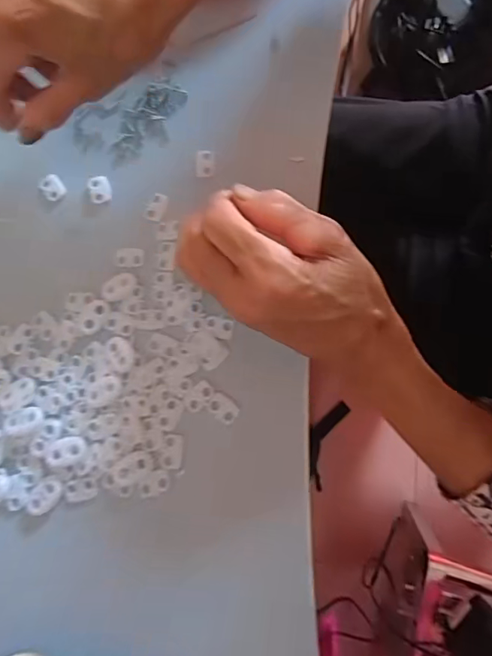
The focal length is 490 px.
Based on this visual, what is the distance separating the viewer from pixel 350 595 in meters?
1.022

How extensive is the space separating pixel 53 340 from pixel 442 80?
25.09 inches

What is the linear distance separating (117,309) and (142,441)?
0.259 feet

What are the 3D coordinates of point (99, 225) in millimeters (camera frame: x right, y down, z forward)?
(-94, -72, 317)

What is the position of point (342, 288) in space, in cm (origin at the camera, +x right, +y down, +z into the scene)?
(4.9, -2.3, 23.7)

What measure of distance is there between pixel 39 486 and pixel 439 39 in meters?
0.699

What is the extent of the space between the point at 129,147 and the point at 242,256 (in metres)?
0.145

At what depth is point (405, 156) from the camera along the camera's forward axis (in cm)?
42.1

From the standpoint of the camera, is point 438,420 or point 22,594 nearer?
point 438,420

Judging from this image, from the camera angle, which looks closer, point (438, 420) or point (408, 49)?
point (438, 420)

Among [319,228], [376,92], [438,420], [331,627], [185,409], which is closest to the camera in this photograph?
[319,228]

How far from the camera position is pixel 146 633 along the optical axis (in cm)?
31.9

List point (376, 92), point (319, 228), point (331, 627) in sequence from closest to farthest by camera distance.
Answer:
point (319, 228)
point (376, 92)
point (331, 627)

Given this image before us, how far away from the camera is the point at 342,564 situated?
40.26 inches

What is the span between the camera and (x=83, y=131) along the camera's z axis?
31.9cm

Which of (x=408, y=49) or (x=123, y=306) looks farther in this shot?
(x=408, y=49)

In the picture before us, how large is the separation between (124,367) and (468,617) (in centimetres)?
73.1

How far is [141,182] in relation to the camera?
0.311 metres

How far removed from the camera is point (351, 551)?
101.5 centimetres

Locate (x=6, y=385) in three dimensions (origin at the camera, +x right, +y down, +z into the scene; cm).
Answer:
(-14.2, 2.7, 32.1)

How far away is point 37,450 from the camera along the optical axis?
1.046ft

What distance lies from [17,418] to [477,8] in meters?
0.727

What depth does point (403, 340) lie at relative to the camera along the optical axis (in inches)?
10.25
